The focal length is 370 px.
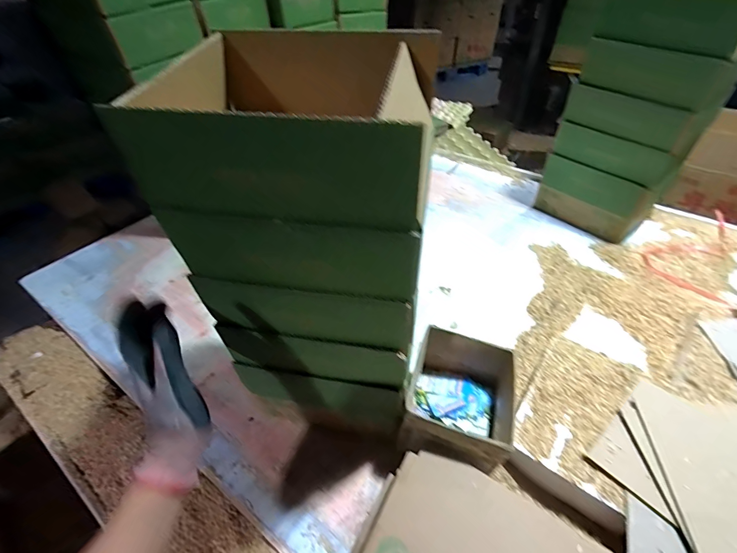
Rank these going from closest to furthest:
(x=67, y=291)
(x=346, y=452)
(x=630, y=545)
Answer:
(x=630, y=545) → (x=346, y=452) → (x=67, y=291)

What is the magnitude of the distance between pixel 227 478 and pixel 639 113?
1068 millimetres

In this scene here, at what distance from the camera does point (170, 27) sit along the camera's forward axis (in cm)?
71.6

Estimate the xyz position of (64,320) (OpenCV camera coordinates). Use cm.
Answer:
(-61.5, 8.9, 74.1)

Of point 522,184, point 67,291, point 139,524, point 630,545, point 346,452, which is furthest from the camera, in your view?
point 522,184

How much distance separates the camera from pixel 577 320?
2.599 ft

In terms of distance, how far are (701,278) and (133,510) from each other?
113.1cm

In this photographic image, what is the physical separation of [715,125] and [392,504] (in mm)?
2171

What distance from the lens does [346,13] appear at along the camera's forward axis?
1059 mm

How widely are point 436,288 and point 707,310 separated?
1.703ft

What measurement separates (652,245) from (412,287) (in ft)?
2.98

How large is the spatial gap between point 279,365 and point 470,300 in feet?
1.62

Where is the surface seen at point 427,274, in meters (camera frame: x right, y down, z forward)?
(0.141, -0.005, 0.874)

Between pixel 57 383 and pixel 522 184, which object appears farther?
pixel 522 184

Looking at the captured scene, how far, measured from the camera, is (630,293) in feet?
2.69

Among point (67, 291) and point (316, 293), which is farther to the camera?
point (67, 291)

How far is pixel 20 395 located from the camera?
2.222 feet

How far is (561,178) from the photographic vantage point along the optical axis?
3.200ft

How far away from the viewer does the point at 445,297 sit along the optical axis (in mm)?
842

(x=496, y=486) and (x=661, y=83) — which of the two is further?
(x=661, y=83)

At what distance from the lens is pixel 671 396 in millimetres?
570

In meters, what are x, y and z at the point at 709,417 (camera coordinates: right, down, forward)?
(0.506, 0.209, 0.544)

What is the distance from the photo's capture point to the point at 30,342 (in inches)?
29.78
